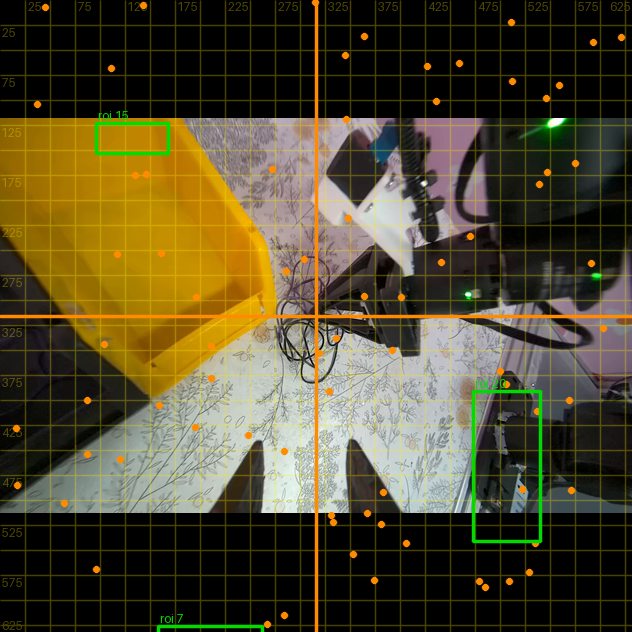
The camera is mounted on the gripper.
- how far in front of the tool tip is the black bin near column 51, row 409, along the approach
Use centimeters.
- 5.3 cm.
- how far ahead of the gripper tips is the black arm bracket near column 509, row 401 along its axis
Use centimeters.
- 19.2 cm.
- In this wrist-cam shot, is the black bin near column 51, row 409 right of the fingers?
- No.
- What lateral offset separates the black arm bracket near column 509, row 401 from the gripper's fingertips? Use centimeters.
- 31.4 cm right.
